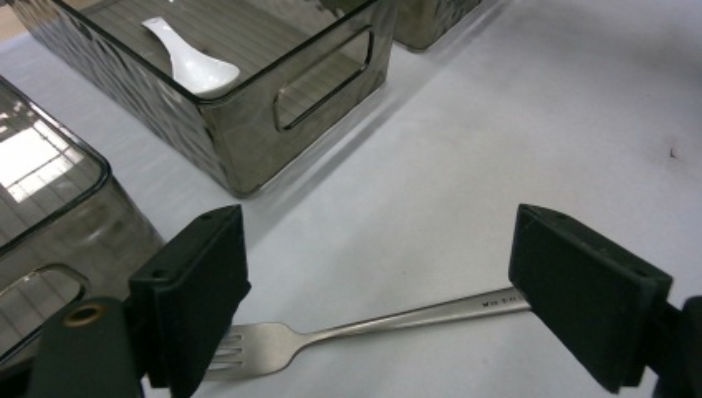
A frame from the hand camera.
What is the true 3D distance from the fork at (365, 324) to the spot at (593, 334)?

Roughly 115 millimetres in a straight line.

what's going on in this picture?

a gripper with dark jaws is over a metal fork on a white surface, with see-through grey bins nearby, one of them holding a white spoon.

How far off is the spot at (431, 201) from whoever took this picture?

It's roughly 219 millimetres from the lens.

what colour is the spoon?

white

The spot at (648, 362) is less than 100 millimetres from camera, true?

yes

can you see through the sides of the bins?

yes, they're made of a see-through tinted material.

